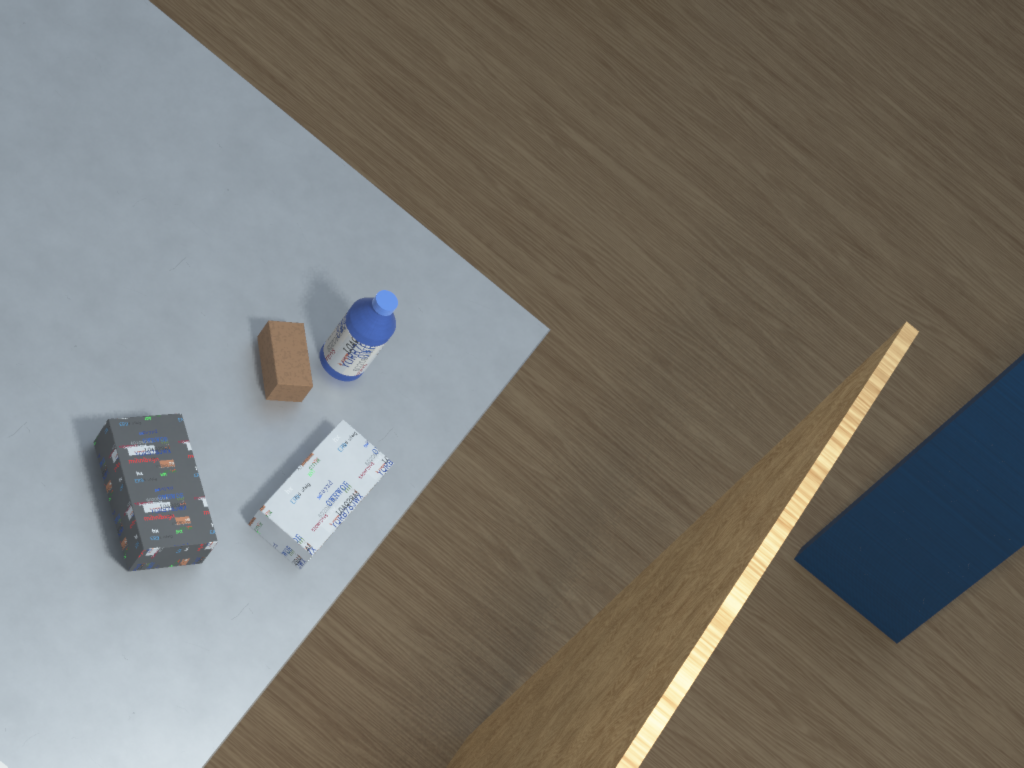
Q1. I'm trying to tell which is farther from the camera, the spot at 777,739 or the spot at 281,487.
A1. spot at 777,739

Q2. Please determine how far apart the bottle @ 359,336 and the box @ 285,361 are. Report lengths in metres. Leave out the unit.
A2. 0.10

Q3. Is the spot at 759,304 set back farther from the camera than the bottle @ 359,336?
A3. yes

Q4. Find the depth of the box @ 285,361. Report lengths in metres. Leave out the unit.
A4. 3.39

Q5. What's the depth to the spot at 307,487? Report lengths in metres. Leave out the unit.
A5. 3.32

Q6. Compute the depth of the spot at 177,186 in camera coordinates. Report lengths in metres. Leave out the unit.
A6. 3.51

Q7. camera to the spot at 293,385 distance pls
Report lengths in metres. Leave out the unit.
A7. 3.38

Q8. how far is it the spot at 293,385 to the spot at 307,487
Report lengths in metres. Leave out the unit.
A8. 0.14

